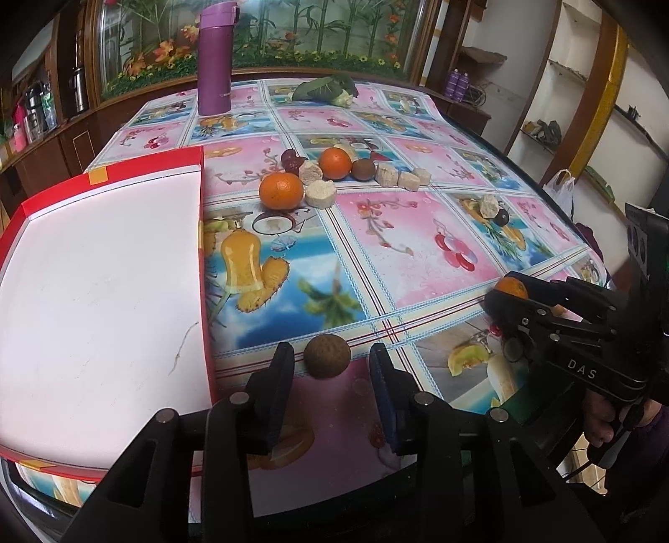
Query: Could you tell me the width of the small brown fruit?
Result: 2.5 centimeters.
Query: How far away does the counter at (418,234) sit from the point where this was shot?
Result: 21.5 centimeters.
Query: Give the depth of the small brown fruit relative to the camera.
Result: 12.3 centimeters.
